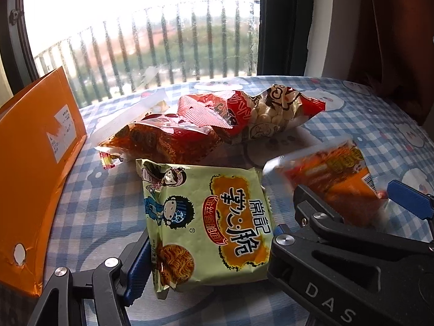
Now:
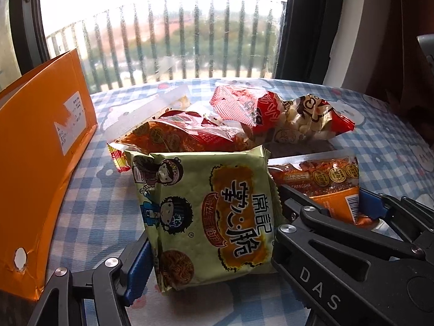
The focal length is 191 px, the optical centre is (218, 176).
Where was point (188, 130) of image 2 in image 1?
[163, 127]
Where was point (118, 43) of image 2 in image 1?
[105, 59]
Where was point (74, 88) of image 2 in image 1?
[63, 102]
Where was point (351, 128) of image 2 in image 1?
[322, 108]
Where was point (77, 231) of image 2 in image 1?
[71, 228]
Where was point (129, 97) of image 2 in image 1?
[115, 107]
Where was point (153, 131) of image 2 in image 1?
[132, 132]
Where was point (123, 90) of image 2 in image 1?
[109, 102]
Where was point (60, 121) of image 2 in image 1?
[52, 131]
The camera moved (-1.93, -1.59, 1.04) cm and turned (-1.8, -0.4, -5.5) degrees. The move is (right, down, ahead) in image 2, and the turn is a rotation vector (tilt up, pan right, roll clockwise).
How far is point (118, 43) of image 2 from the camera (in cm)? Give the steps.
In image 1: (105, 59)
Lens distortion: too large to triangulate
Depth by eye: about 37.3 cm
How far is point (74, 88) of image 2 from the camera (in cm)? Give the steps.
In image 1: (63, 102)
Lens distortion: too large to triangulate
Depth by eye: about 14.7 cm
